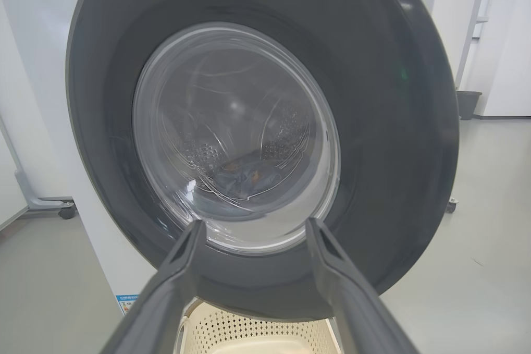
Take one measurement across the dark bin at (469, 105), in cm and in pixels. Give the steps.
Actual size ≈ 26.4 cm
Edges: (469, 91), (469, 119)
Size in the image = 119 - 91 = 28 px
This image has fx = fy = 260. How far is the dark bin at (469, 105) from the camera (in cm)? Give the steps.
Depth = focal length · actual size / size in the image = 260 · 26.4 / 28 = 245.1 cm
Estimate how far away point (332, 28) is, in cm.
19.4
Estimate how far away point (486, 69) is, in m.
2.191
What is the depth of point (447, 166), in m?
0.191
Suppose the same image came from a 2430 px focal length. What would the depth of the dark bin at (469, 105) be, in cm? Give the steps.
Depth = focal length · actual size / size in the image = 2430 · 26.4 / 28 = 2291.1 cm
